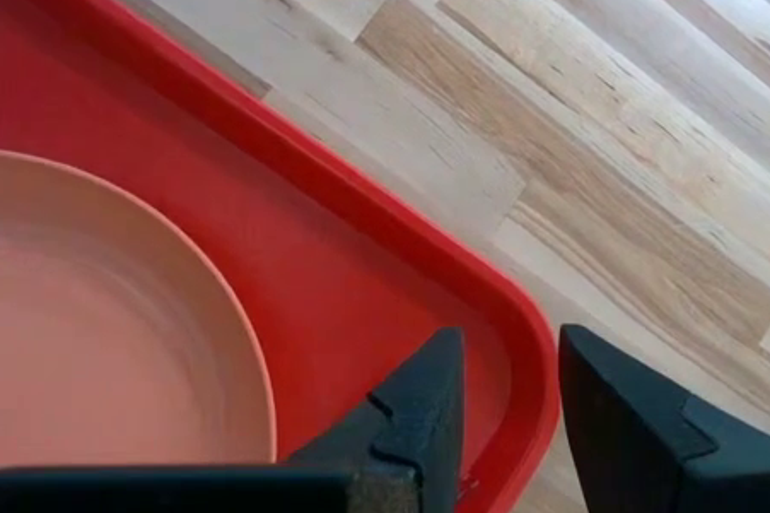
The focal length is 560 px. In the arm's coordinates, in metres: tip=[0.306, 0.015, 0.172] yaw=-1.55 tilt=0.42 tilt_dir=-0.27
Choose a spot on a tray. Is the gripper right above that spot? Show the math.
Tray: at (50, 79)
Where the gripper would land: (436, 304)
Gap right in the image: about -0.188 m
Gap up in the image: about 0.108 m
Image right, in the arm's axes = (cos(yaw), sin(yaw)) = (cos(-1.55), sin(-1.55)) = (0.021, -1.000)
Image up, in the arm's axes = (-sin(yaw), cos(yaw)) = (1.000, 0.021)
Move = gap right * image right + gap up * image up = -0.188 * (0.021, -1.000) + 0.108 * (1.000, 0.021) = (0.104, 0.190) m
Goal = tip + move = (0.306, 0.015) + (0.104, 0.190) = (0.410, 0.205) m
Distance to move = sqrt(0.104^2 + 0.190^2) = 0.217 m
Lined up (within 0.02 m)? 0.217 >= 0.02, so no
